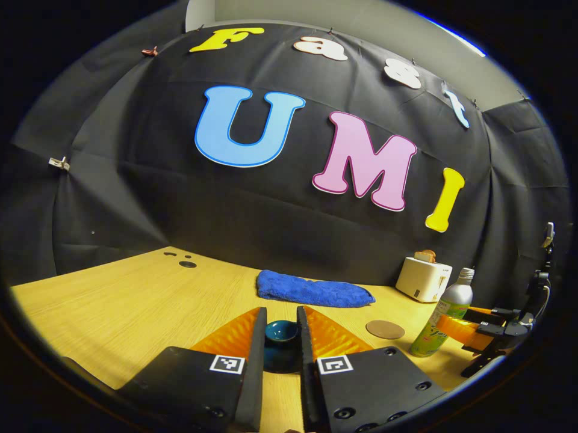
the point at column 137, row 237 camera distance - 52.3 cm
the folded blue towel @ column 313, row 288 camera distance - 47.4 cm
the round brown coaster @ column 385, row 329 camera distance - 30.0 cm
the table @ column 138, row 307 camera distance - 20.1 cm
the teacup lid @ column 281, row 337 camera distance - 10.1 cm
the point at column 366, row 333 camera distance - 28.5 cm
